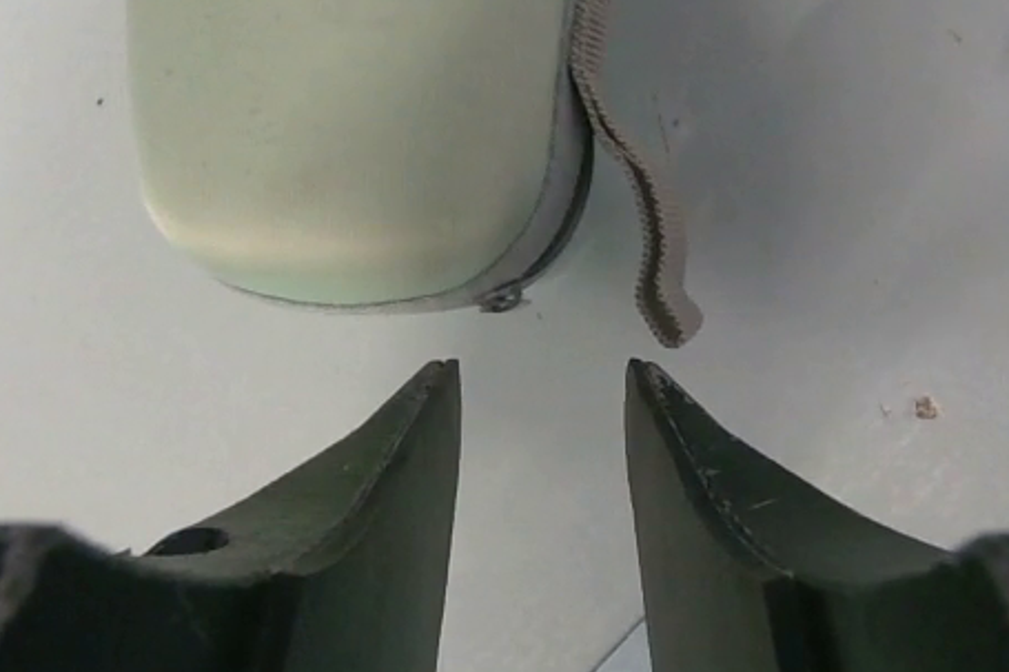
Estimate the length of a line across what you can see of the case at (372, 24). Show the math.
True size ≈ 7.1 cm
Edges: (130, 34), (570, 16)
Size in pixels = √((570 − 130)² + (34 − 16)²) = 440 px
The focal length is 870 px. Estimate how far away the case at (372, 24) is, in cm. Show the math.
Distance from the camera = focal length × true size ÷ size in pixels = 870 × 7.1 ÷ 440 = 14.0 cm
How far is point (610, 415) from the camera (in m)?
0.174
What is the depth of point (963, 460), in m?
0.160
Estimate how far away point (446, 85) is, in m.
0.134
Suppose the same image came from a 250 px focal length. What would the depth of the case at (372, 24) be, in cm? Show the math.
Distance from the camera = focal length × true size ÷ size in pixels = 250 × 7.1 ÷ 440 = 4.0 cm
